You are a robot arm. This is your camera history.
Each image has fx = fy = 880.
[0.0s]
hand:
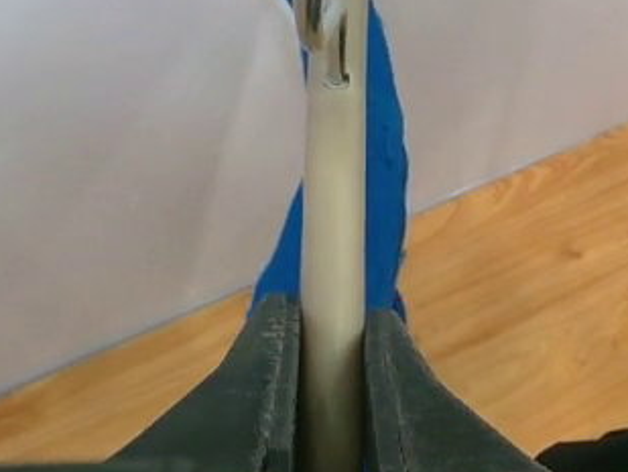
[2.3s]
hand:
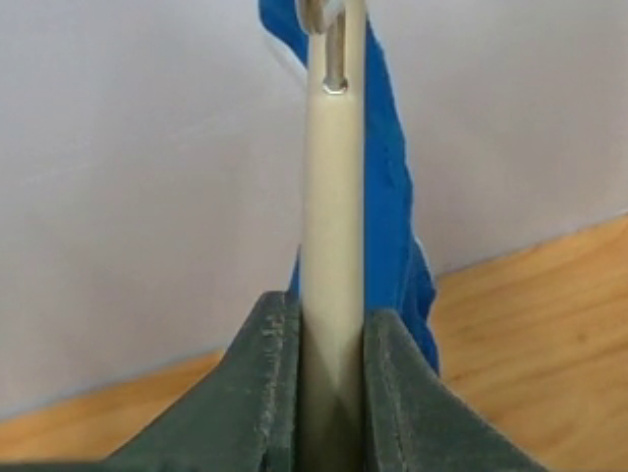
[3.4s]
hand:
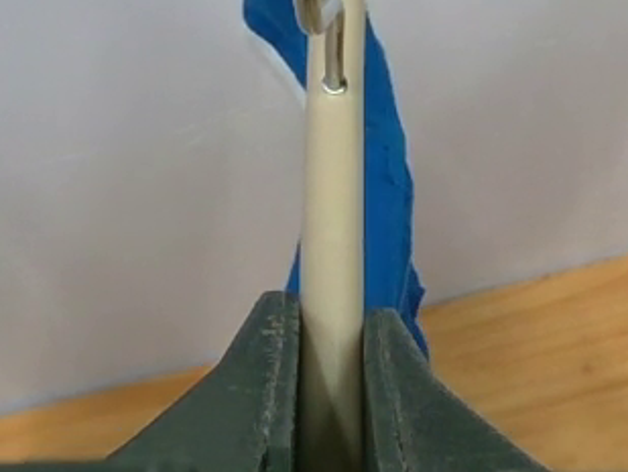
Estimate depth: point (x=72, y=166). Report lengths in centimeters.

55.6 centimetres

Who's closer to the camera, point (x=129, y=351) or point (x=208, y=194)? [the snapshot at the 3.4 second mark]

point (x=208, y=194)

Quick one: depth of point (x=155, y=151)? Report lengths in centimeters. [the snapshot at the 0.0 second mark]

51.3 centimetres

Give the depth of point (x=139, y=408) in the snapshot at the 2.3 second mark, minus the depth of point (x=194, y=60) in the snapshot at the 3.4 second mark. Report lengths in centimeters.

19.5 centimetres

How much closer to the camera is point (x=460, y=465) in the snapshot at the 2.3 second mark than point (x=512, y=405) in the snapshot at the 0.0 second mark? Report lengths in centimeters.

54.6 centimetres

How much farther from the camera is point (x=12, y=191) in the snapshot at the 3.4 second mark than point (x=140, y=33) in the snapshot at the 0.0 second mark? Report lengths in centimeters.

12.0 centimetres

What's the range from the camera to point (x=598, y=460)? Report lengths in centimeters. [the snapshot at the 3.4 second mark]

61.5 centimetres

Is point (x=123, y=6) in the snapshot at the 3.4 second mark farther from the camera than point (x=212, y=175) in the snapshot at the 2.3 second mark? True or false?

false

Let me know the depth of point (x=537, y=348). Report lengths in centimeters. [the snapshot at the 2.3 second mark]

68.6 centimetres

